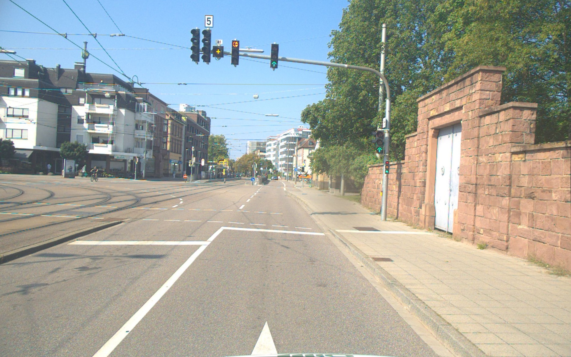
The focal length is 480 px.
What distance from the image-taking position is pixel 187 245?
32.9 ft

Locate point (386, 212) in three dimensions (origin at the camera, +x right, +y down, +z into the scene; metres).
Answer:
(3.52, 1.27, 17.51)

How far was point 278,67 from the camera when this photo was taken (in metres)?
17.1

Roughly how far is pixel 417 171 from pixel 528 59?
23.8 ft

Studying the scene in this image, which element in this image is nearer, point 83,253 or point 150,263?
point 150,263

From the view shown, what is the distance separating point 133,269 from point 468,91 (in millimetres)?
8589

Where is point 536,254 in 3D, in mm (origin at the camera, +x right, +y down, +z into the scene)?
(4342, 1326, 8469)

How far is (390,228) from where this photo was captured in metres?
14.3

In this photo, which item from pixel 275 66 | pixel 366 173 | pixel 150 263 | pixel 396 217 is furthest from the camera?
pixel 366 173

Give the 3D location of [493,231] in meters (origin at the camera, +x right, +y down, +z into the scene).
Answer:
(4.26, 1.11, 10.06)

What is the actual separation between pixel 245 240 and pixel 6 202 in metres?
13.3

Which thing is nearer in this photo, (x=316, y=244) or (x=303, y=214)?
(x=316, y=244)

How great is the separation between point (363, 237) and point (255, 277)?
5235 mm

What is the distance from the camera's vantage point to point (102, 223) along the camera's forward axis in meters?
13.3

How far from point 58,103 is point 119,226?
67.1m

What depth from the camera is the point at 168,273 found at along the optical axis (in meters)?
7.24

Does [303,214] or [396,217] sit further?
[303,214]

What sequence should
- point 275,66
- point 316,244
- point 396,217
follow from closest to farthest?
point 316,244, point 275,66, point 396,217

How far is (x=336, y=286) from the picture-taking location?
685cm

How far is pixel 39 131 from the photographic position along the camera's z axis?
67022mm

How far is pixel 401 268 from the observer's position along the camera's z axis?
7638 millimetres

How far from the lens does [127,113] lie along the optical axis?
243 ft

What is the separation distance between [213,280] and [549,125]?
15207 millimetres
